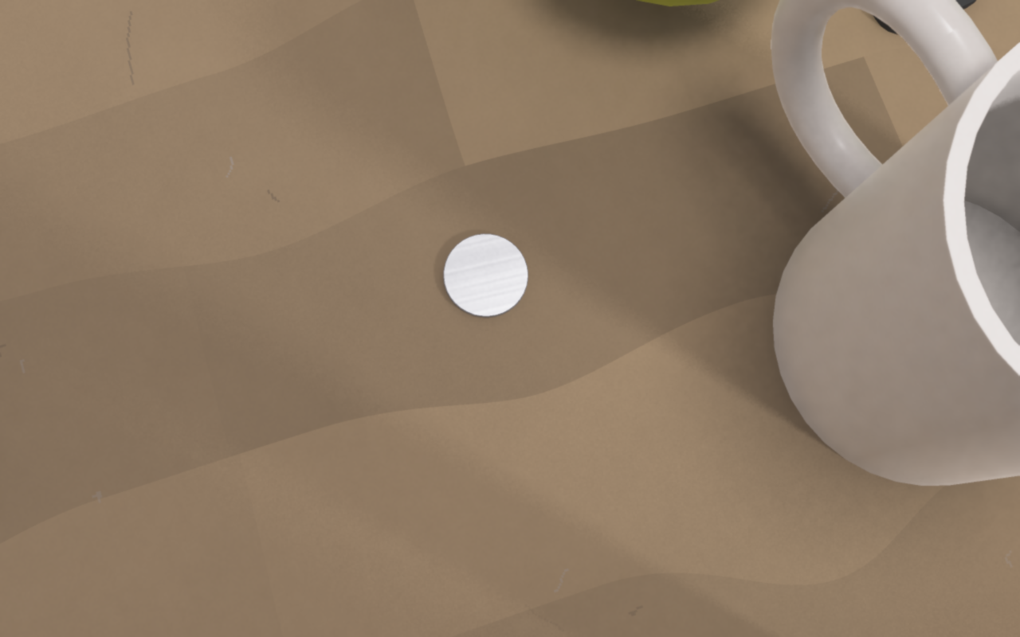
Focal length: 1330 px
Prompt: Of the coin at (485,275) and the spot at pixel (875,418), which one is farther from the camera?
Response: coin at (485,275)

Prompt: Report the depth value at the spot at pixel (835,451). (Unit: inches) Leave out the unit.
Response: 11.4

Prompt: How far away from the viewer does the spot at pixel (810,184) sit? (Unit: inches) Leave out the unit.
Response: 11.8

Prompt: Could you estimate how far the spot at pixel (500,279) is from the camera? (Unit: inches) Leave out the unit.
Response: 11.4

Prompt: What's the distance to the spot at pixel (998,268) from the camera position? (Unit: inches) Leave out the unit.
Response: 11.6

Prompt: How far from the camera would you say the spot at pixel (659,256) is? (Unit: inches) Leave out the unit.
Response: 11.6

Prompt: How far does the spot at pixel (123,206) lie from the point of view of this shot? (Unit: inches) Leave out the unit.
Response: 11.5

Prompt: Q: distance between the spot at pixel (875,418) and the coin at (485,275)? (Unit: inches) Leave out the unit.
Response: 3.5

